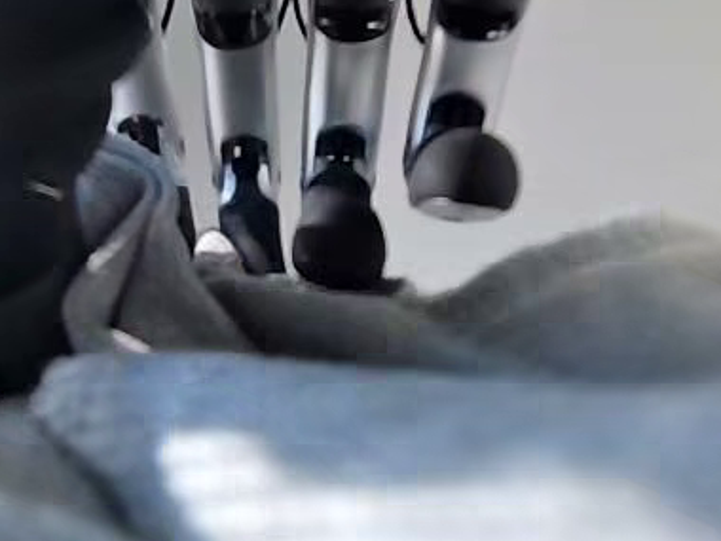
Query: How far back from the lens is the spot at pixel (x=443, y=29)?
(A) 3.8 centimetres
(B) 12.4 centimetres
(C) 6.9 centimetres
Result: (B)
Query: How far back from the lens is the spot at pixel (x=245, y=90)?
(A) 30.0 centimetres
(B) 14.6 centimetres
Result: (B)
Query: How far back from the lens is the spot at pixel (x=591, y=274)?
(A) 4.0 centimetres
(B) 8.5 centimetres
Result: (B)
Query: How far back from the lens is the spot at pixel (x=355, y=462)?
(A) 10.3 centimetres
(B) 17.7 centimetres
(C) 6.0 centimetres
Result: (C)
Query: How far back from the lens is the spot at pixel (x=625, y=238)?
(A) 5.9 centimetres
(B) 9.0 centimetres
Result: (B)
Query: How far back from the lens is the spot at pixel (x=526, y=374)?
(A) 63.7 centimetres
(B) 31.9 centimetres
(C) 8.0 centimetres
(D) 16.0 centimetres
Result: (C)
